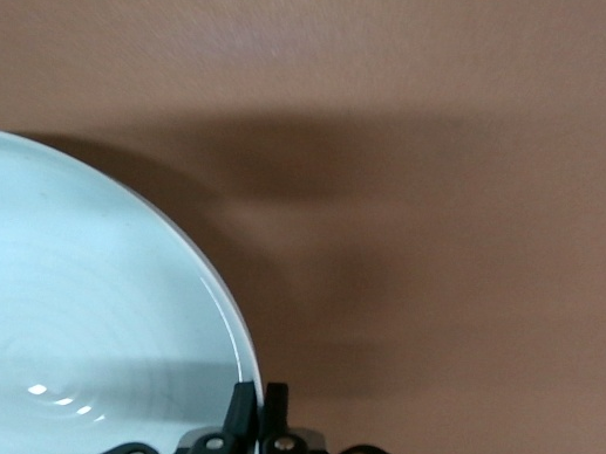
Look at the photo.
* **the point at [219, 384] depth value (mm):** 166
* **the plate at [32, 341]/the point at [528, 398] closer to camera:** plate at [32, 341]
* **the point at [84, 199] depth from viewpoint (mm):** 149
